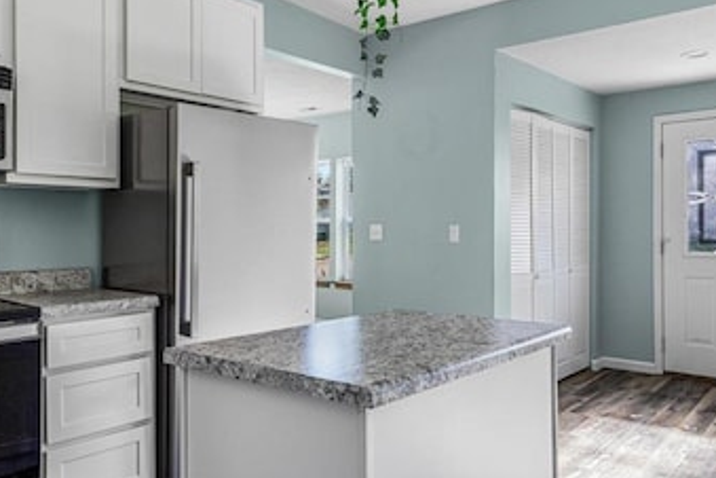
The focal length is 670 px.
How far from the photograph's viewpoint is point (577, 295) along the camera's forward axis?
527 cm

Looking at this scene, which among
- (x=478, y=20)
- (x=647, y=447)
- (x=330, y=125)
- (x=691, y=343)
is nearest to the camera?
(x=647, y=447)

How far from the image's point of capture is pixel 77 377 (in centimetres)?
250

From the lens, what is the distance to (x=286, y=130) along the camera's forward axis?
3.09 metres

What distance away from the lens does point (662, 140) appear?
5214mm

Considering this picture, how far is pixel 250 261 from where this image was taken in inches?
115

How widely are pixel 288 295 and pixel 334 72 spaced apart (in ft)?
6.65

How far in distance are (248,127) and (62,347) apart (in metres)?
1.16

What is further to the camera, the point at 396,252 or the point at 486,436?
the point at 396,252

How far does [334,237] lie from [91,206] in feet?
14.6

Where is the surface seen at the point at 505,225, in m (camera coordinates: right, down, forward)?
(0.94, -0.09, 4.25)

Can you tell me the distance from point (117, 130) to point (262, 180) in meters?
0.64

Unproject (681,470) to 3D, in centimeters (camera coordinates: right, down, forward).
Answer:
(157, 112, 322)

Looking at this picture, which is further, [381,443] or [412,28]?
[412,28]

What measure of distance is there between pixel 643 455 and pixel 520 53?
245 centimetres

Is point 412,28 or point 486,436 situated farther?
point 412,28

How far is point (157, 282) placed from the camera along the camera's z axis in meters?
2.77

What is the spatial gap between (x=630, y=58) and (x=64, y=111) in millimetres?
3403

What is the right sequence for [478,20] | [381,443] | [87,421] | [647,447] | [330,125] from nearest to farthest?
[381,443]
[87,421]
[647,447]
[478,20]
[330,125]

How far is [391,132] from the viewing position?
462 centimetres

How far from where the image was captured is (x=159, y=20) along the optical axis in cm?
295

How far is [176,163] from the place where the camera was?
2.68 m

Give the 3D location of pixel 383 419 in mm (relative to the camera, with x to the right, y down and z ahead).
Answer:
(51, 359, 1333)
